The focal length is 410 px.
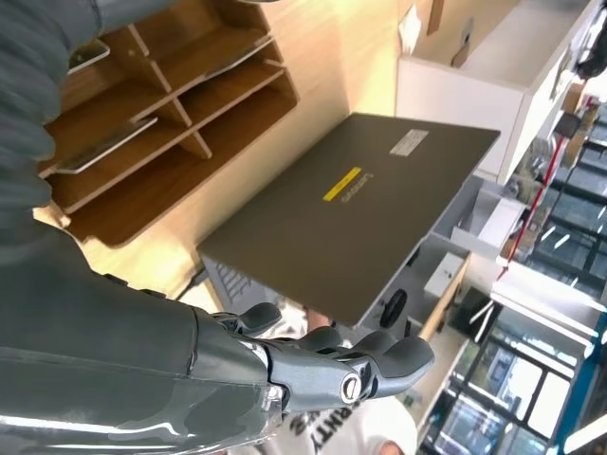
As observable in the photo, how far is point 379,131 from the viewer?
0.60 meters

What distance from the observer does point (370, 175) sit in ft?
1.70

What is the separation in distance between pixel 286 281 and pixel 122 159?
20.9 cm

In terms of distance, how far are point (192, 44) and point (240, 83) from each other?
2.11 inches

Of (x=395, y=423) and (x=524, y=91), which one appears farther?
(x=395, y=423)

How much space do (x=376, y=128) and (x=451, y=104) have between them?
218 mm

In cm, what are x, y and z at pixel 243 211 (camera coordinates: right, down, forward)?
(-7.8, -2.1, 54.5)

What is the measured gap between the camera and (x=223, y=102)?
30.3 centimetres

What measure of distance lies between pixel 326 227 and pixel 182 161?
0.21 m

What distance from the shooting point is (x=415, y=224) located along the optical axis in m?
0.43

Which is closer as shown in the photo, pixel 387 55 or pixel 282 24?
pixel 282 24

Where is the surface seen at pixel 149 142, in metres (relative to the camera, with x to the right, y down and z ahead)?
(-0.102, -0.057, 0.279)

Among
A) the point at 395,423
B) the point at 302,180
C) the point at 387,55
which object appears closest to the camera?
the point at 302,180

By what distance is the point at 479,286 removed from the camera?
309.8 centimetres

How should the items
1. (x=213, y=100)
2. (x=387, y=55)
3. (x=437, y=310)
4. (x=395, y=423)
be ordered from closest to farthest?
(x=213, y=100) → (x=387, y=55) → (x=395, y=423) → (x=437, y=310)

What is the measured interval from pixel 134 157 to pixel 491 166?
0.68 meters

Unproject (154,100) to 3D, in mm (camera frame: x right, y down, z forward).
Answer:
(-96, -82, 270)

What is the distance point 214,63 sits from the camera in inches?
11.70

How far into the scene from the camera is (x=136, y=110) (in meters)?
0.27

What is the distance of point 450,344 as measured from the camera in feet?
9.77

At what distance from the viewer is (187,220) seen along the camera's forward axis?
1.629 feet

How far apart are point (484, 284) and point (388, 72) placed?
2761 mm

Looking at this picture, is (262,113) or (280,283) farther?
(280,283)
